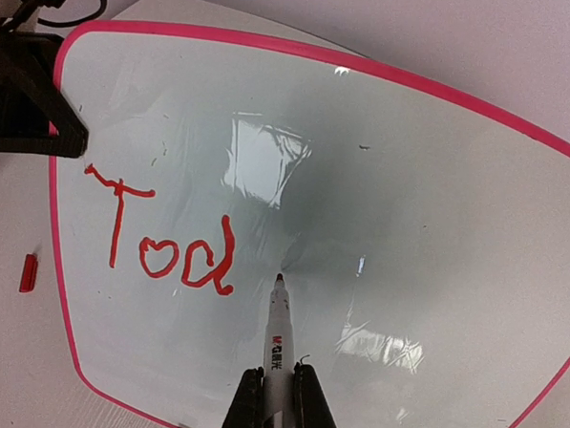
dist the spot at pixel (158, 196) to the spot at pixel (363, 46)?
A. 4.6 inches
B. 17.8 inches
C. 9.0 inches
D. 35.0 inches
B
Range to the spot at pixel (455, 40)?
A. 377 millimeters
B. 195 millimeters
A
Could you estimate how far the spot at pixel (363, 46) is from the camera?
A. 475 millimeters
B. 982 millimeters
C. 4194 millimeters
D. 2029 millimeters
A
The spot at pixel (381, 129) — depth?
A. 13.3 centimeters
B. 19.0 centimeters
A
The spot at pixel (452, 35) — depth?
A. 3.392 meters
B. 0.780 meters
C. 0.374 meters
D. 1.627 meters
C
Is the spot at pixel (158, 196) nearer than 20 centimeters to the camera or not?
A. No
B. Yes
B
